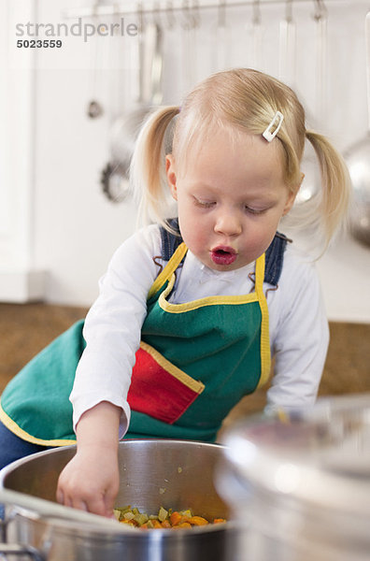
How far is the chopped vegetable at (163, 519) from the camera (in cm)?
62.1
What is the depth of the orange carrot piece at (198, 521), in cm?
61.8
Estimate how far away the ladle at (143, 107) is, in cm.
130.1
